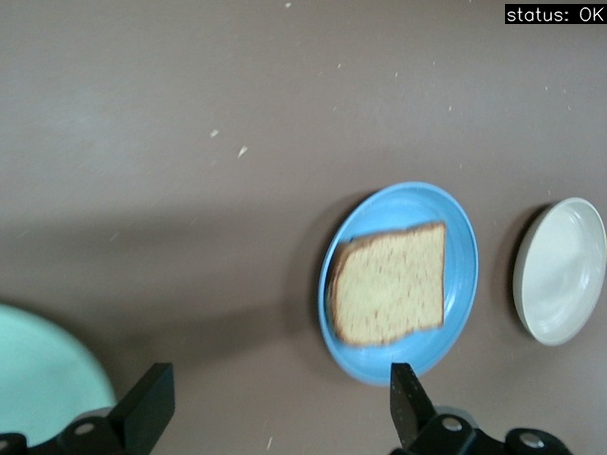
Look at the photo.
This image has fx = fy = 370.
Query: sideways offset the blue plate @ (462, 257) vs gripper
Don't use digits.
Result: Eighteen centimetres right.
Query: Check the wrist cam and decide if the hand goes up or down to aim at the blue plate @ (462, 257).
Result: Up.
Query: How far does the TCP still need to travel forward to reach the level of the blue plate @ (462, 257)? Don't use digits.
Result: Twenty-four centimetres.
